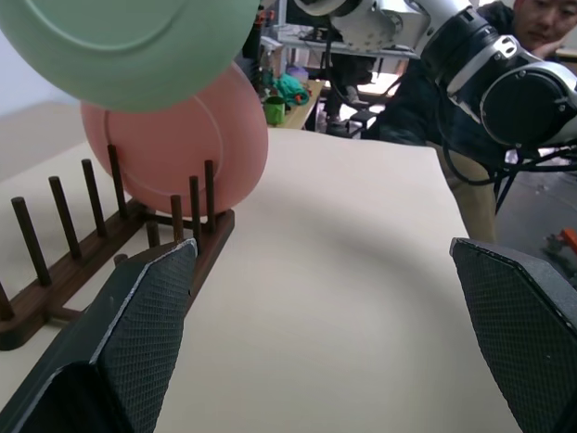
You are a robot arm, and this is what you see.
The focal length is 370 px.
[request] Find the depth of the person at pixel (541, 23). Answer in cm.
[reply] Roughly 91.7 cm.
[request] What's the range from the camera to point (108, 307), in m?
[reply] 0.064 m.
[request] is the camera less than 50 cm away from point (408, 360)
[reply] yes
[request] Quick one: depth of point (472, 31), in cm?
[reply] 30.8 cm, roughly.
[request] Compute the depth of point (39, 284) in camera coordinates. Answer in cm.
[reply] It's 28.5 cm away.
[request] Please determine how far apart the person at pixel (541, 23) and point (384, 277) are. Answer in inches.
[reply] About 37.6 in, straight-line.
